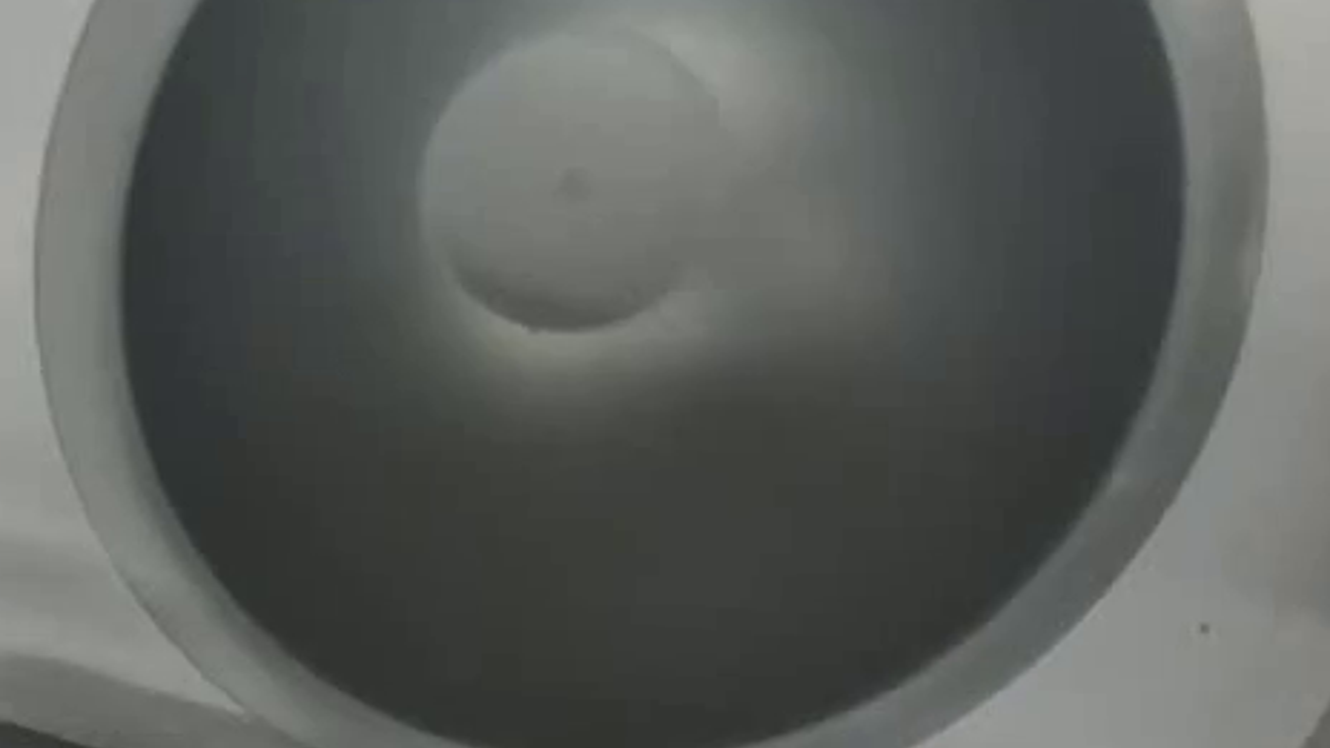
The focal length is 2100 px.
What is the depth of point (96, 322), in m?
0.263
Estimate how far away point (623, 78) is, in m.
0.280
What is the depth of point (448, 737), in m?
0.283
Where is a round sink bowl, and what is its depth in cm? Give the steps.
Position in the image: (657, 181)
Opposite edges: (51, 167), (1254, 252)
Size in pixels = √((1254 - 51)² + (252 - 167)²) = 1206 px
Physical size ≈ 15.3 cm
Depth = focal length · physical size / size in pixels = 2100 · 15.3 / 1206 = 26.6 cm
